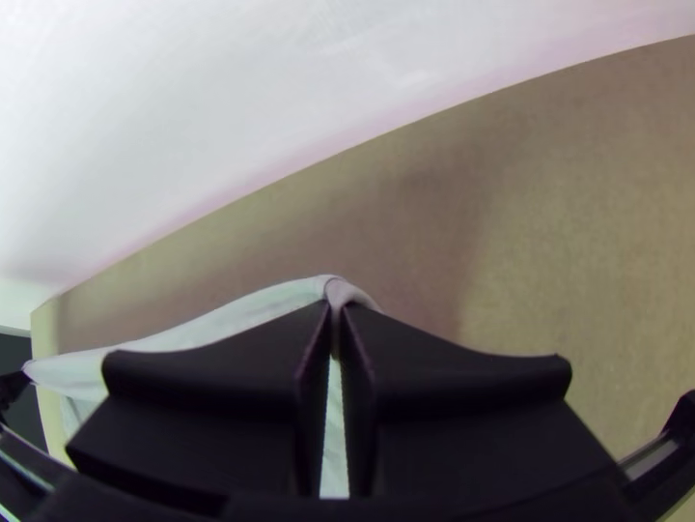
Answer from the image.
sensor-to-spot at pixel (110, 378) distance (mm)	37
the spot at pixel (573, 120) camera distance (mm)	149
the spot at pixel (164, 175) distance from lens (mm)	223
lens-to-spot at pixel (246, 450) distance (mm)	35
